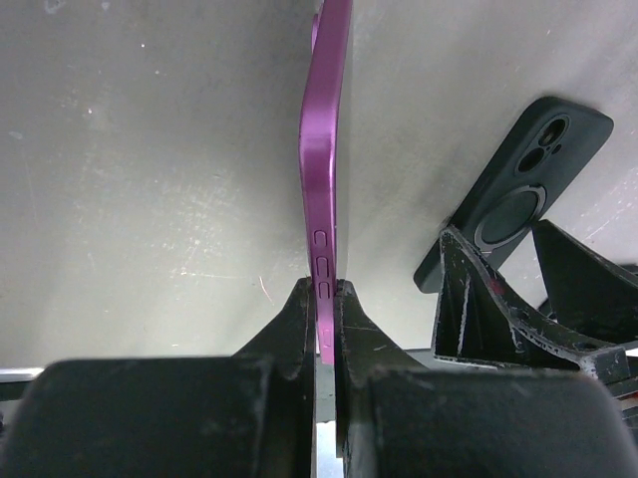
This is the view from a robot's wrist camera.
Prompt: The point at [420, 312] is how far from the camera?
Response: 0.332 m

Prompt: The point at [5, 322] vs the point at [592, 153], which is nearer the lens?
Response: The point at [5, 322]

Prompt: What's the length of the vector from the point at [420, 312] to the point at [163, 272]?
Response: 0.219 m

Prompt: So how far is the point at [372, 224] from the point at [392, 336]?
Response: 0.153 m

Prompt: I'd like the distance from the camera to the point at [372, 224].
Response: 0.225 m

